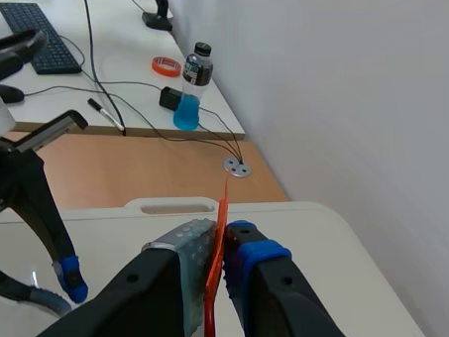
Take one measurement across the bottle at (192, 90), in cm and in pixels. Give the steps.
True size ~ 22.9 cm
Opposite edges: (183, 129), (205, 43)
Apparent size = sqrt((205 - 183)**2 + (129 - 43)**2) = 89 px
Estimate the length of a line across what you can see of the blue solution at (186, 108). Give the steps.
True size ~ 9.3 cm
Opposite edges: (185, 130), (187, 94)
Apparent size = sqrt((187 - 185)**2 + (130 - 94)**2) = 36 px
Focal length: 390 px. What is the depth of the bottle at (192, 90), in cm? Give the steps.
Depth = focal length * true size / apparent size = 390 * 22.9 / 89 = 100.3 cm
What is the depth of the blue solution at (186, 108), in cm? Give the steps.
Depth = focal length * true size / apparent size = 390 * 9.3 / 36 = 100.8 cm
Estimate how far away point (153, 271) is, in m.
0.091
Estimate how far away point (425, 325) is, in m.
0.673
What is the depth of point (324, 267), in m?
0.549
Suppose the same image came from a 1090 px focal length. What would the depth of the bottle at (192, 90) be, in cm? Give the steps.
Depth = focal length * true size / apparent size = 1090 * 22.9 / 89 = 280.5 cm
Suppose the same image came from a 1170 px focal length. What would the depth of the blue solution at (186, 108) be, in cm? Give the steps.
Depth = focal length * true size / apparent size = 1170 * 9.3 / 36 = 302.2 cm
